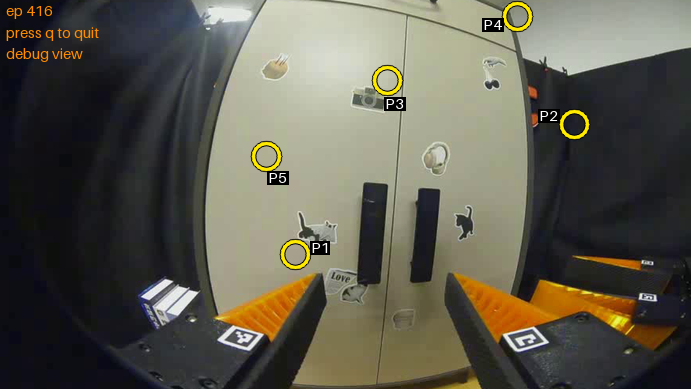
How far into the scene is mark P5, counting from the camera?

30.8 cm

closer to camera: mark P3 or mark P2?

Mark P3

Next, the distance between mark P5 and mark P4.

223.2 cm

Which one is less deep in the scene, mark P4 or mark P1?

Mark P1

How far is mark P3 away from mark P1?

29.9 cm

